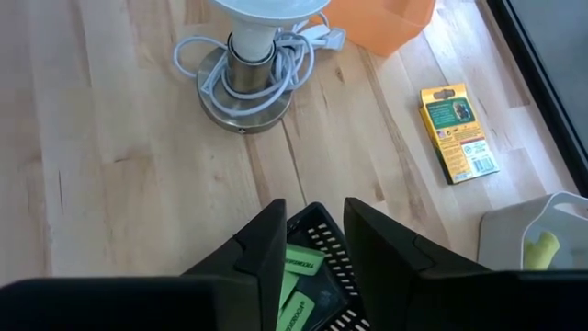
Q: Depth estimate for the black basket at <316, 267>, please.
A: Around 27.1 centimetres.
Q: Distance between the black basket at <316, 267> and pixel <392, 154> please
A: Around 15.5 centimetres.
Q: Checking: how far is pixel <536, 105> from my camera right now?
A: Around 41.0 centimetres.
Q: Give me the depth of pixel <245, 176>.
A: Around 29.6 centimetres.
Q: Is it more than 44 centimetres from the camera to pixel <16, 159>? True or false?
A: False.
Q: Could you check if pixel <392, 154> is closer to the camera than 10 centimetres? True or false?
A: False.
